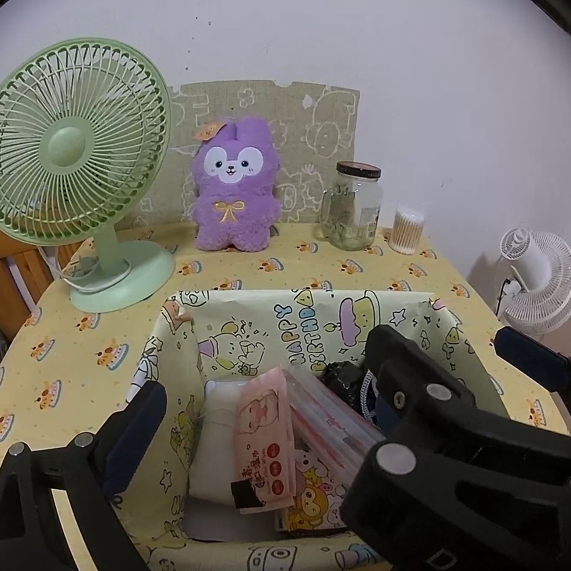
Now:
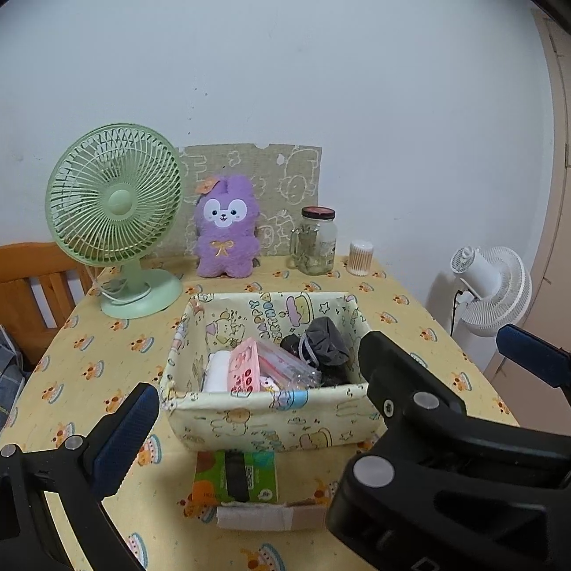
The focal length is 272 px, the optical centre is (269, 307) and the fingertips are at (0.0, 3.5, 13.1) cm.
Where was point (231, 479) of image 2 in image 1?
out of view
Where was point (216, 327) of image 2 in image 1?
[215, 346]
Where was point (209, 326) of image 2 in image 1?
[204, 344]
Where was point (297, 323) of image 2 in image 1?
[352, 341]
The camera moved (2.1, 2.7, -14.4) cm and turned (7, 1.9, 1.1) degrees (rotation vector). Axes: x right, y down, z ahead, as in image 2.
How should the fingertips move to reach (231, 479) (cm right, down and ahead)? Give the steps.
Same point in image 1: out of view, so can't triangulate
Depth by eye ~ 19.7 cm
Right of the camera ~ -3.3 cm
Down from the camera ~ 14.6 cm
From the fingertips = (right, down, depth) - fingertips = (-3.3, 14.6, 19.7) - (0.0, 3.5, 13.1) = (-3.3, 11.1, 6.6) cm
Between the fingers? no
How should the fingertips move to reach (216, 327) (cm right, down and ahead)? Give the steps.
Same point in image 1: (215, 346)
Lens distortion: small
Corrected for the turn = (215, 346) rotated by (-7, -1.9, -1.1) degrees = (205, 382)
Parallax in y = 382 - 327 = 55 px
Pixels from centre = 382 - 307 = 75 px
Depth = (focal length * move down - pixels from centre * move ahead) / parallax = (272 * 2.7 - 75 * (-14.4)) / 55 = (734.4 - (-1080)) / 55 = 1814.4 / 55 = 33.0 cm
Right of the camera ~ -6.6 cm
Down from the camera ~ 2.4 cm
From the fingertips = (right, down, depth) - fingertips = (-6.6, 2.4, 33.0) - (0.0, 3.5, 13.1) = (-6.6, -1.1, 19.9) cm
Between the fingers? no
